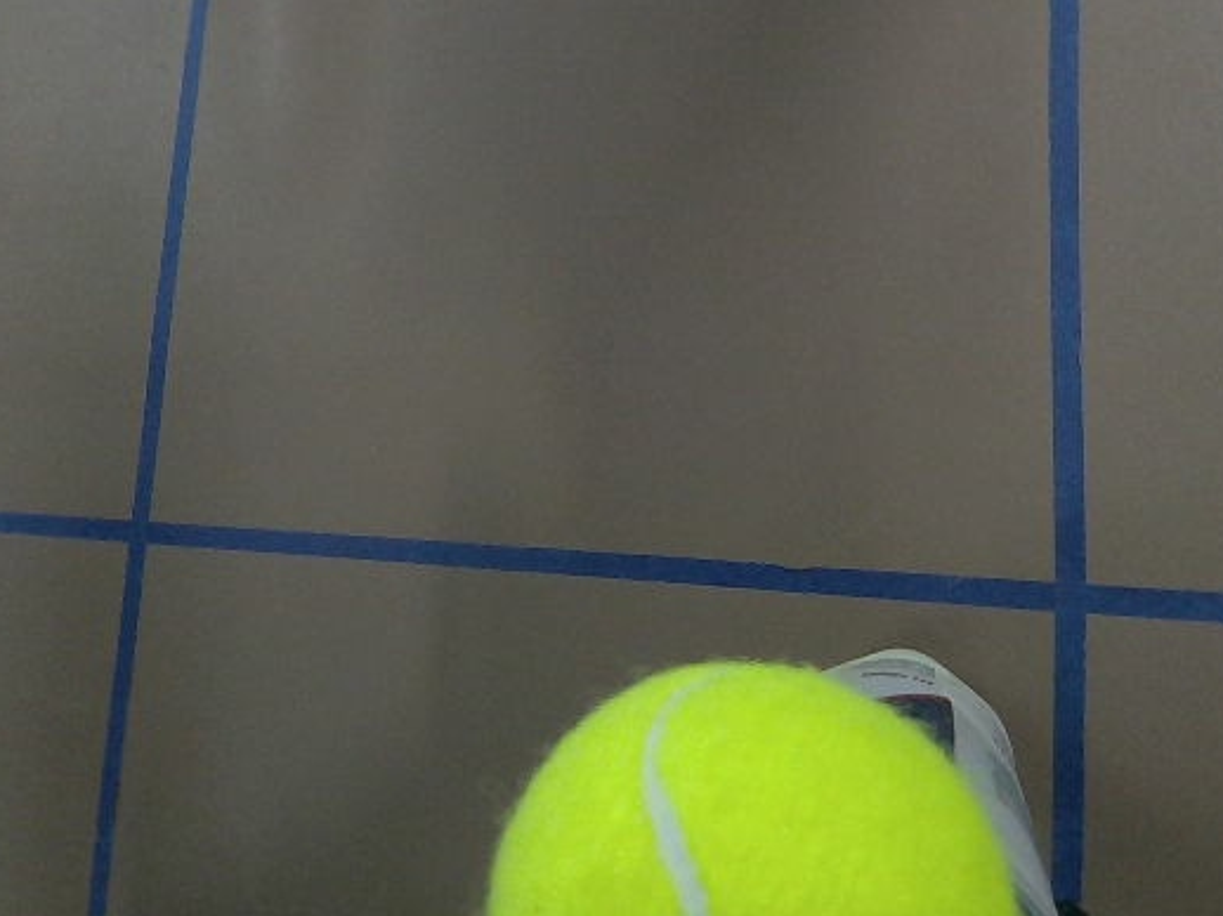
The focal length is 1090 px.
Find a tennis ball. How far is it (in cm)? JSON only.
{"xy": [737, 808], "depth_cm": 12.1}
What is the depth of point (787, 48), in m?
0.44
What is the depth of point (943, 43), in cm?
41.7
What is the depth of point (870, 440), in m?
0.41
